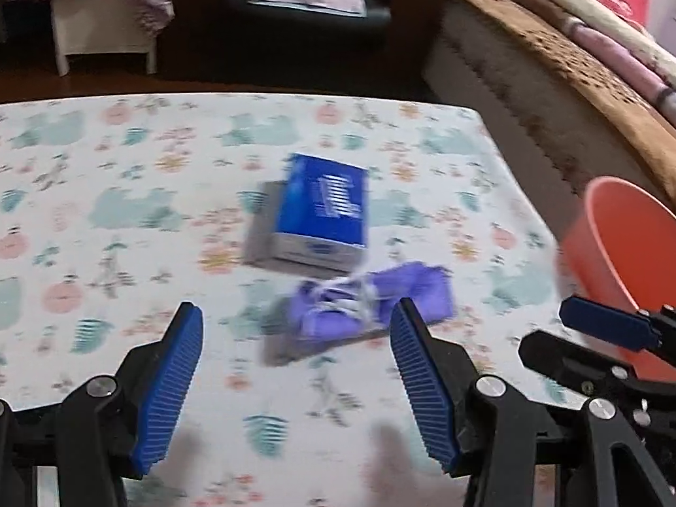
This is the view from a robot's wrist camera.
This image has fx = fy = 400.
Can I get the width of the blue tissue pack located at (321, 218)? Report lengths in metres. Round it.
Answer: 0.05 metres.
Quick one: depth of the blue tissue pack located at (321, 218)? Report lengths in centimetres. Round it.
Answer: 23 centimetres.
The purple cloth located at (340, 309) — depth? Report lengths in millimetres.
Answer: 199 millimetres.
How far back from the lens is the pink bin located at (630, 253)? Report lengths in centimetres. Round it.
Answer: 34 centimetres.
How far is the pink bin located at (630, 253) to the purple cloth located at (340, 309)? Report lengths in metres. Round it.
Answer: 0.38 metres.
